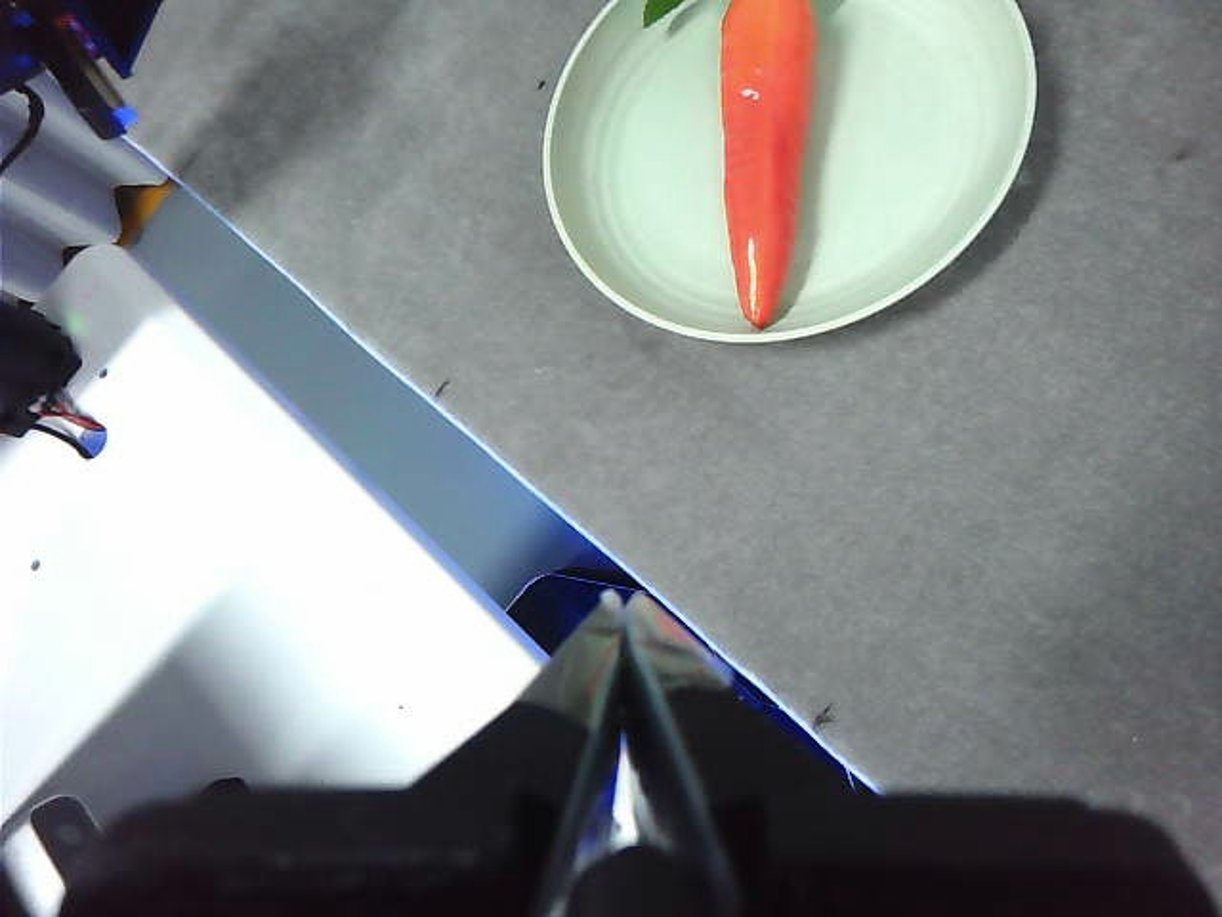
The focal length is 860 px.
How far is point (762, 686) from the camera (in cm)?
32.5
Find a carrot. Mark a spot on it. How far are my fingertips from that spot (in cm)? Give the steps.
Where the fingertips would meet: pixel (625, 621), depth ≈ 13.4 cm
Carrot: pixel (766, 146), depth ≈ 34.0 cm
Ahead = object depth − fingertip depth = 34.0 − 13.4 = 20.6 cm
Right of the fingertips ≈ 5.5 cm
Down from the fingertips ≈ -14.8 cm
Total distance = √(ahead² + right² + down²) = √(20.6² + 5.5² + (-14.8)²) = 26.0 cm
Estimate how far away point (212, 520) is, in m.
0.41
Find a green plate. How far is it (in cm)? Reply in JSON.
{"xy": [915, 153], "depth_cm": 35.2}
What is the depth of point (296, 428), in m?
0.41
